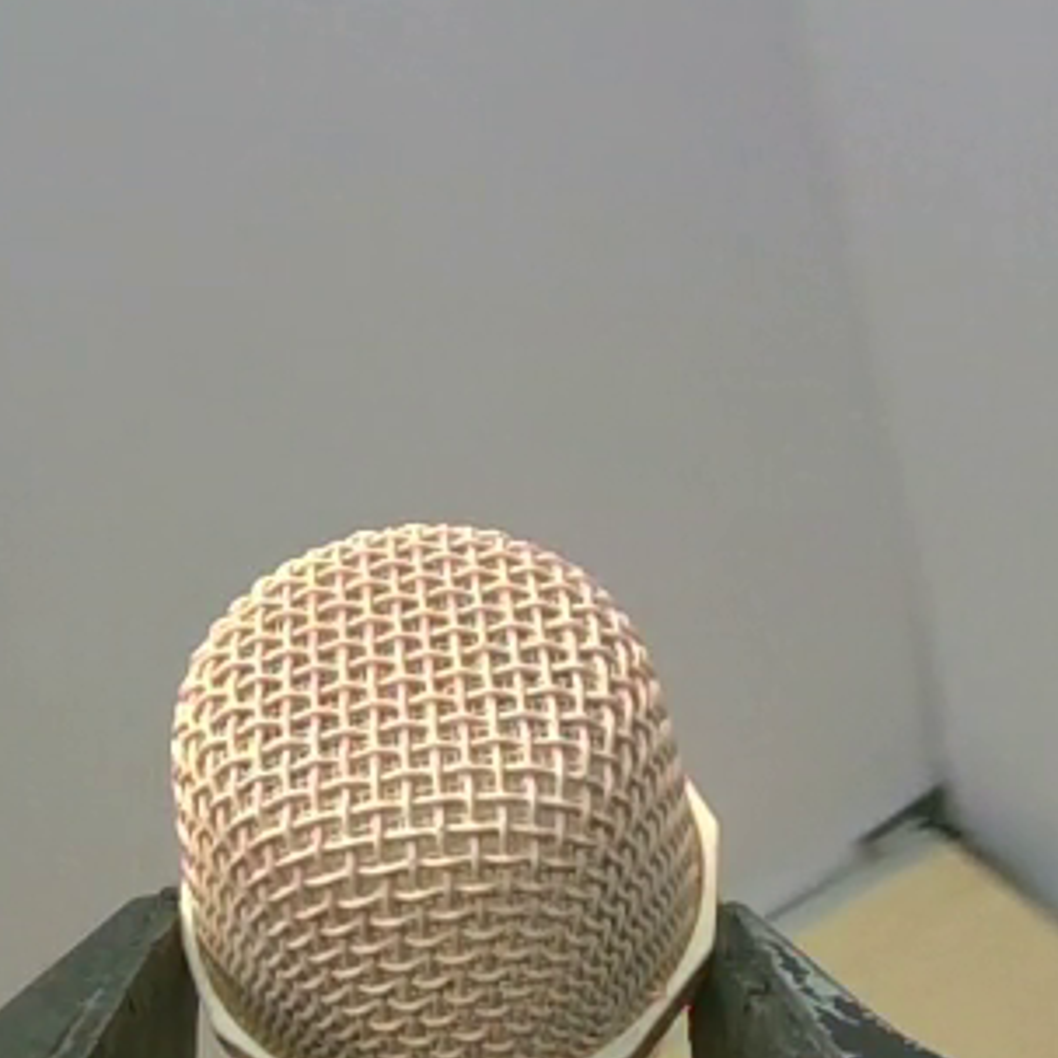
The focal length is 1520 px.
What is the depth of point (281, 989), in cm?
12.3
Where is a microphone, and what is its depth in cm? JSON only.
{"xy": [445, 822], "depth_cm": 11.7}
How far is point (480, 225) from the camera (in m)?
0.599
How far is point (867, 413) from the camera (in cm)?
71.5
